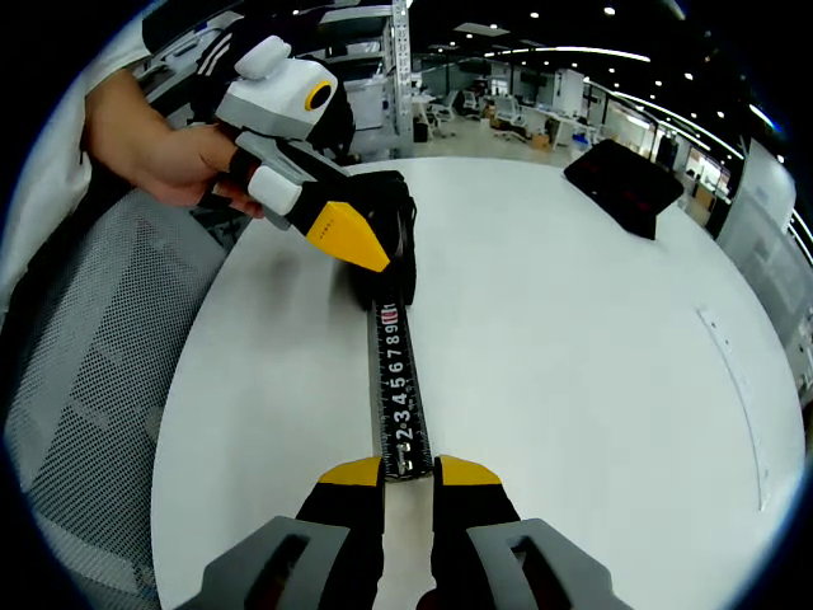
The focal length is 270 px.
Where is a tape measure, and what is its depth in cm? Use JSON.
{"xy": [404, 439], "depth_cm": 11.7}
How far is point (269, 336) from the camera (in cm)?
19.0
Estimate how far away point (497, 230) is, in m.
0.27
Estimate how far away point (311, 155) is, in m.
0.18
